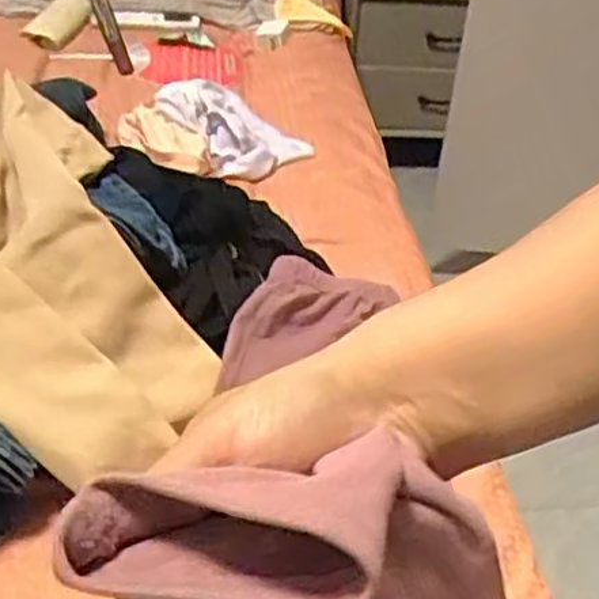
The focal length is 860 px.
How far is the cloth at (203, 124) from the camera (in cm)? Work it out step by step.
Edge pixels: (161, 86), (305, 159)
True span ~ 22.8 cm
Span in pixels = sqrt((305 - 161)**2 + (159 - 86)**2) = 161 px
Distance from the camera = focal length * true span / span in pixels = 860 * 22.8 / 161 = 121.8 cm
